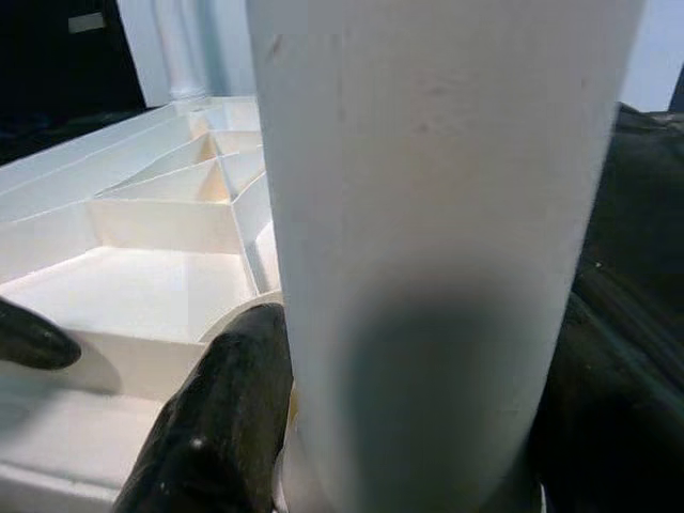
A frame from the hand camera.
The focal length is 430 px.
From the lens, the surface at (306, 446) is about 69 mm away.
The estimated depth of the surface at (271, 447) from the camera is 69 mm.
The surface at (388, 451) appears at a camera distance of 60 mm.
